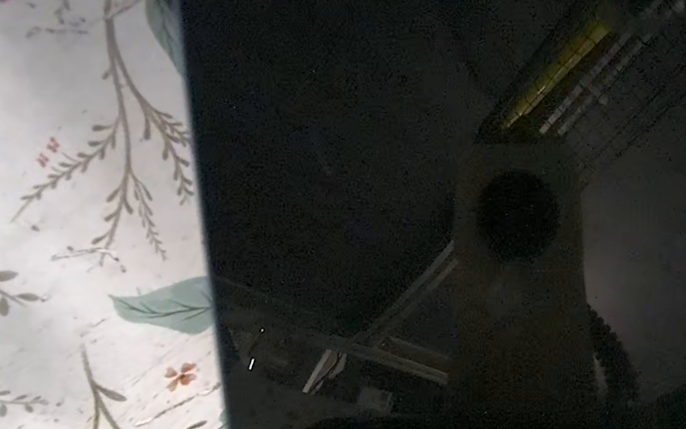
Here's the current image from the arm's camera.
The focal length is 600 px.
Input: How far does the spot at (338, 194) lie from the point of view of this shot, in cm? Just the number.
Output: 8
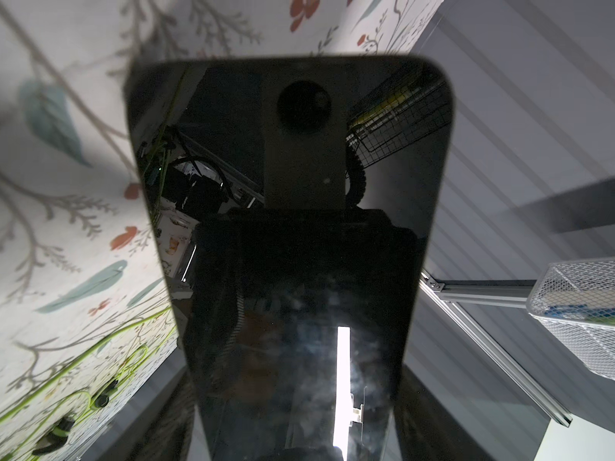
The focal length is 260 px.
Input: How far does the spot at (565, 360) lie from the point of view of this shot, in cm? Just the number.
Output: 62
